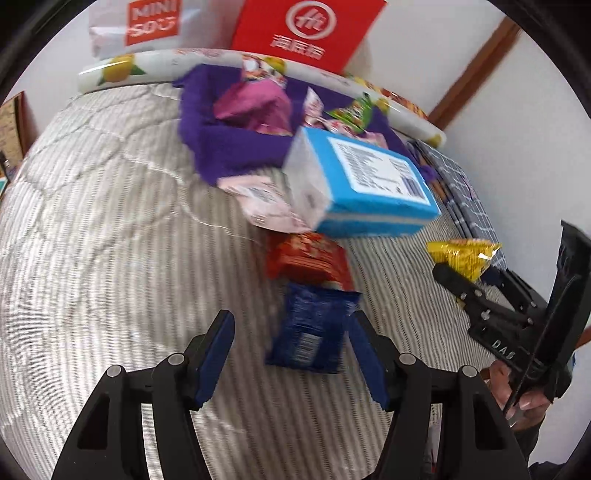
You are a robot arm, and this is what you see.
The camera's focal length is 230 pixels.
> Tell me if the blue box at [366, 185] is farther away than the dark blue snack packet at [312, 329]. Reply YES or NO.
YES.
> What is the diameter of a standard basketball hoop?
18 inches (about 46 cm)
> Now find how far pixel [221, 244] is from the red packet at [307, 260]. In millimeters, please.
Best guess: 64 mm.
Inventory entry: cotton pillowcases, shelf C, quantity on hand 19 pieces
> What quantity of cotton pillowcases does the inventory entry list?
The entry lists 19 pieces.
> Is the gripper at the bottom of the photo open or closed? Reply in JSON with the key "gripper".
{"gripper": "open"}
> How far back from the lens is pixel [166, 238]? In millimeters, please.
Depth: 149 mm.
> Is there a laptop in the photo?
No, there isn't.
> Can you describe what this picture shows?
Several small packets, a box and a purple cloth lie on a striped, quilted surface, with black gripper jaws in the foreground and another gripper held by a hand at the right.
